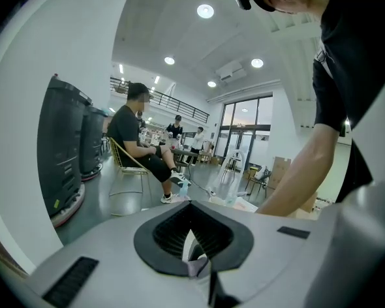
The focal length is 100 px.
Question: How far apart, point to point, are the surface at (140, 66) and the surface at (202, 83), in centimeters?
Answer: About 413 centimeters.

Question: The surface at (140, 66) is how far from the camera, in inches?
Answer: 169 inches or so.

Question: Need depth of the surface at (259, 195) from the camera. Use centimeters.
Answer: 231 centimeters or so.

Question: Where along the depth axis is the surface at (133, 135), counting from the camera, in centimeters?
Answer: Estimated at 70 centimeters.

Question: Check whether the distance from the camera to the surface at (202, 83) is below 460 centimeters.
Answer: Nope

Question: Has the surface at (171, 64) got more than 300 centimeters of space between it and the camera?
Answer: Yep

